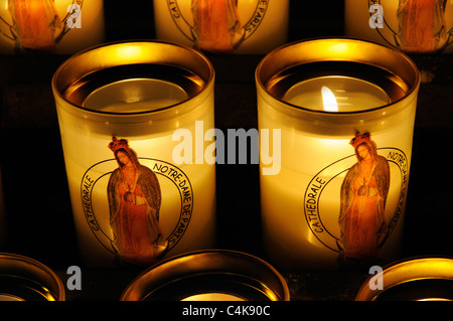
If you measured the lit candle @ <335, 150> with a tape, what would you get along its longest side?
=> approximately 3.3 inches
the lit candle @ <335, 150> how wide
=> approximately 2.0 inches
How far do you reckon the candle holder rim ring @ <204, 268> is from the lit candle @ <335, 150>?
=> approximately 2.4 inches
